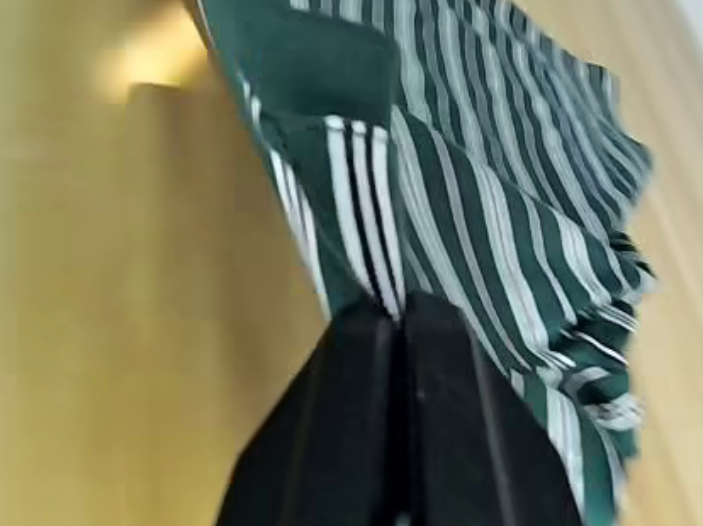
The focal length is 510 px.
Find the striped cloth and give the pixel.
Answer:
(428,121)

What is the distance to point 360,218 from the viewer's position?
91 mm

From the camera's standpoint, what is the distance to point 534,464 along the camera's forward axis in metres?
0.061

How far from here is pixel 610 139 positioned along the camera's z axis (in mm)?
408

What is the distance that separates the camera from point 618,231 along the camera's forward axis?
0.356 meters

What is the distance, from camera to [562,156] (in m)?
0.355

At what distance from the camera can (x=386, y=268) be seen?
0.089 meters

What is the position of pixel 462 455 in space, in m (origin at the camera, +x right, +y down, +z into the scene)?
(0.013, 0.023, 0.061)

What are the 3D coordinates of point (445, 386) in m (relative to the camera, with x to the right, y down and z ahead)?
(0.012, 0.016, 0.066)

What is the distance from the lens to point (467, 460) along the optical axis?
6.0 centimetres

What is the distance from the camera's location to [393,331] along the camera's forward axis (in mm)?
79

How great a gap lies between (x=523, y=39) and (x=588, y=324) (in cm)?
23.4
